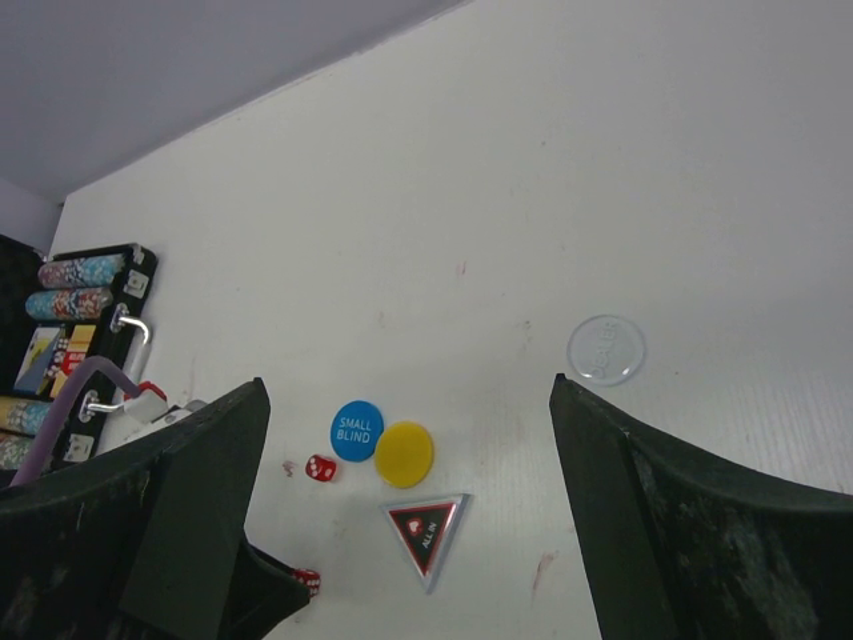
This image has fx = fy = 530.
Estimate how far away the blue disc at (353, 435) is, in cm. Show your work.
True size ~ 4.9 cm
Edge pixels: (344, 459), (367, 402)
Apparent size = sqrt((367 - 344)**2 + (459 - 402)**2) = 61 px
Distance = focal length * true size / apparent size = 530 * 4.9 / 61 = 42.6 cm
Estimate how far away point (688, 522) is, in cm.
7.2
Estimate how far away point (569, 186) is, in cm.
42.0
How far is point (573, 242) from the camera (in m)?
0.40
